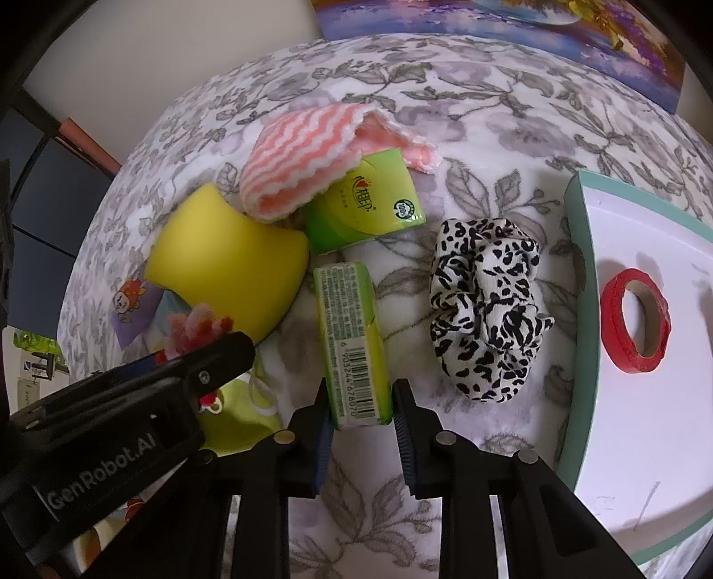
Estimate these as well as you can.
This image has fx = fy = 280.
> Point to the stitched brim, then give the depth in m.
I can't see the stitched brim here.
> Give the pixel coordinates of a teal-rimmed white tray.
579,214
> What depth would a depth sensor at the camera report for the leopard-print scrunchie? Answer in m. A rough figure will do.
approximately 0.10 meters
